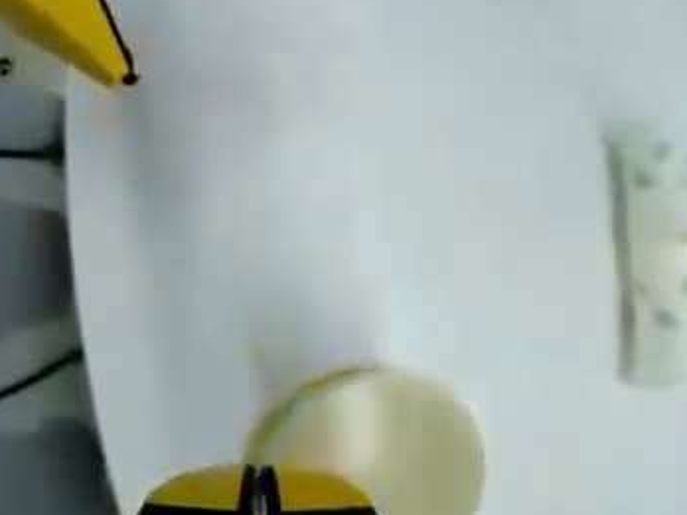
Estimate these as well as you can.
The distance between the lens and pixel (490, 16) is 0.267 meters.
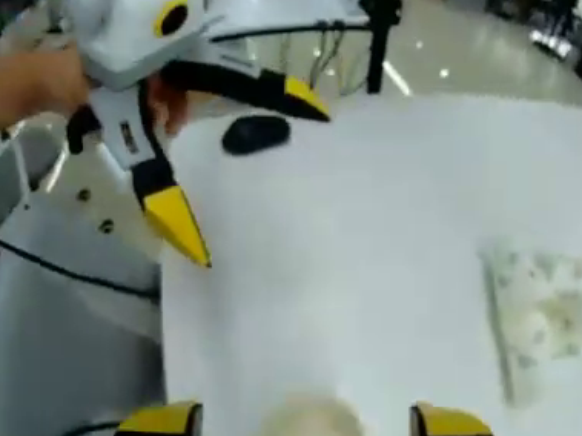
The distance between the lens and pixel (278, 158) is 0.449 meters.
